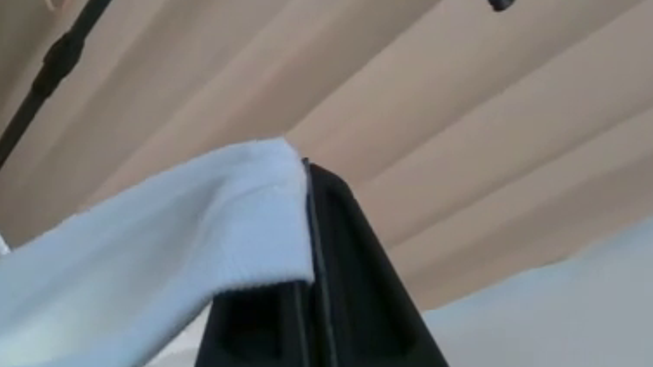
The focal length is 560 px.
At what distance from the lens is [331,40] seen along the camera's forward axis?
89.5 cm

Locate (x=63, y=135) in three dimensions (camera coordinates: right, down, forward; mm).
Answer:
(-537, -98, 1099)

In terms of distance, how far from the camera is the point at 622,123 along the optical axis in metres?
1.00

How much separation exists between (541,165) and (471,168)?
11.9 cm

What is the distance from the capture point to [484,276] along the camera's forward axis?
1.30 meters

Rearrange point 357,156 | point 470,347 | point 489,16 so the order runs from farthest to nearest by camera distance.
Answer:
point 470,347 > point 357,156 > point 489,16

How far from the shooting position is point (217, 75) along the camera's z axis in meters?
0.94

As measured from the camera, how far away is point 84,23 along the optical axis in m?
0.60

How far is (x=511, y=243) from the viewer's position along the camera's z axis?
4.022 feet

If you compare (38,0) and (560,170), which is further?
(560,170)

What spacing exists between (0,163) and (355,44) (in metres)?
0.56

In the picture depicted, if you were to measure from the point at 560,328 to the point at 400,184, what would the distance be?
1.437ft

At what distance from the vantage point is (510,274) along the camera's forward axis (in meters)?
1.29

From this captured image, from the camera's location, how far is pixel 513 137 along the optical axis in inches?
40.39

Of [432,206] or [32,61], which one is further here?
[432,206]

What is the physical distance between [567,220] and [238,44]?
731 millimetres

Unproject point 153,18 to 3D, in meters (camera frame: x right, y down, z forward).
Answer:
(-0.273, -0.261, 0.872)

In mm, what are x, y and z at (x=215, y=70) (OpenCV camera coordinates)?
(-186, -189, 937)

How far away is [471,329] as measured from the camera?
1.31 m

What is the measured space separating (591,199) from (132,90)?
0.88m

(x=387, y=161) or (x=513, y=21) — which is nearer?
(x=513, y=21)

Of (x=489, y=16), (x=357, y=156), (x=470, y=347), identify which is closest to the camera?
(x=489, y=16)

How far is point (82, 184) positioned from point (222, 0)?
0.56 meters
